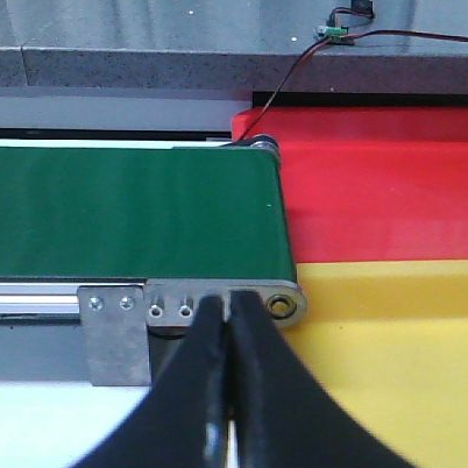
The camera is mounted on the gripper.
To get rid of the part of the red tray at x=384, y=183 with a single half-width crop, which side should I cut away, left or right? Answer: right
Is the yellow tray at x=465, y=361 closer to the left or right edge of the photo? Answer: right
